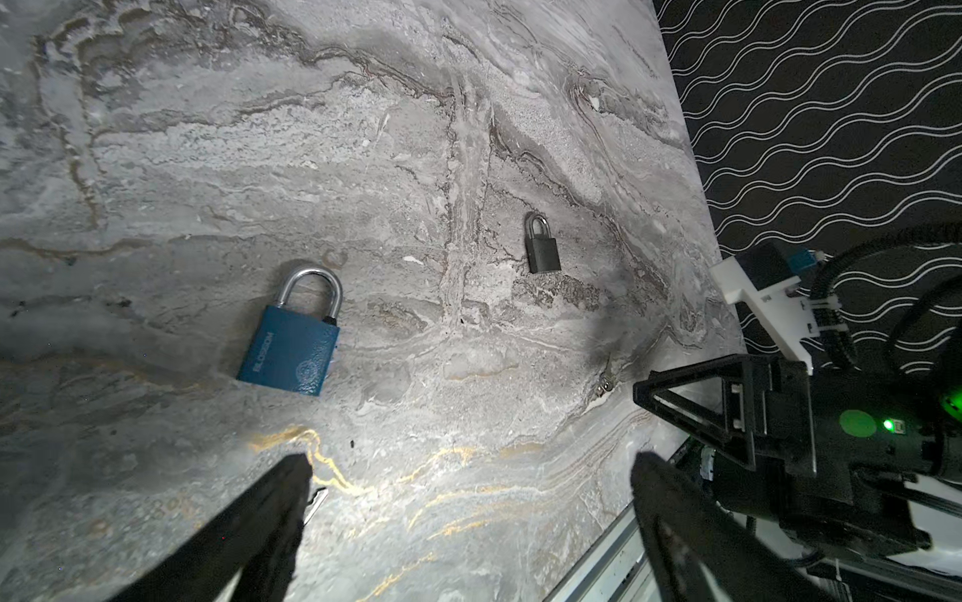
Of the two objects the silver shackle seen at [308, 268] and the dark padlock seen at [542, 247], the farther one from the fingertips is the dark padlock.
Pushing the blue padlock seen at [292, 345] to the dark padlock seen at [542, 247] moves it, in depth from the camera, farther
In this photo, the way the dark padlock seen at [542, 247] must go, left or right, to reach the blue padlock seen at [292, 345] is left.
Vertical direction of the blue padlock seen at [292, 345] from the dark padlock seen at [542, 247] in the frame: down
